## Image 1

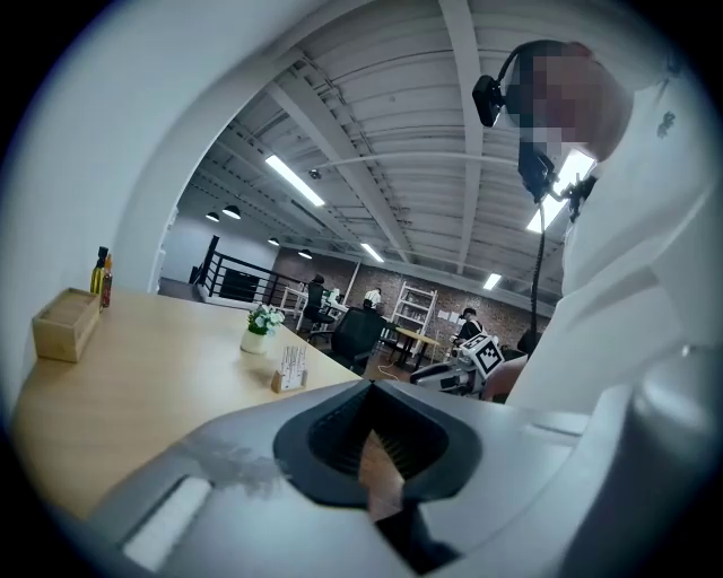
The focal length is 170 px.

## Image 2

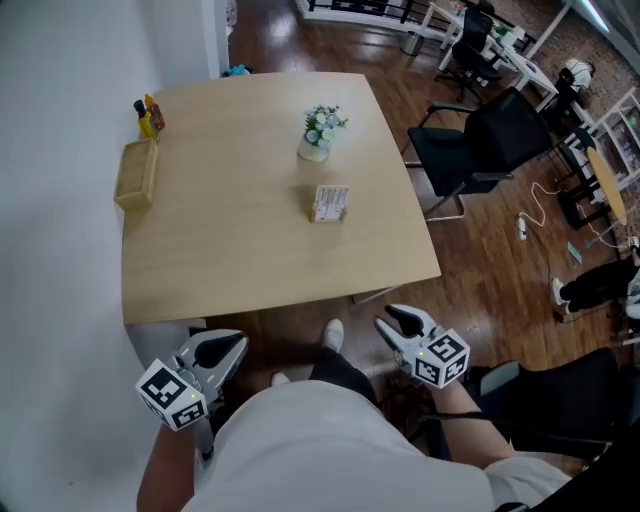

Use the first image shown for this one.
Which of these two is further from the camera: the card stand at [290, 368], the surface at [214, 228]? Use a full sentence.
Seen from the camera, of the card stand at [290, 368] and the surface at [214, 228] the further one is the surface at [214, 228].
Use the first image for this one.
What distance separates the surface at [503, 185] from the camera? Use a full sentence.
The image puts the surface at [503, 185] at a depth of 1.62 m.
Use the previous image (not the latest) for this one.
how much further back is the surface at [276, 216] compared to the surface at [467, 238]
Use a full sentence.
The distance from the camera to the surface at [276, 216] minus the distance to the surface at [467, 238] comes out to 1.54 m.
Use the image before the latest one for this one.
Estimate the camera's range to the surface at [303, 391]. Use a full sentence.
Relative to the camera, the surface at [303, 391] sits at a depth of 0.47 m.
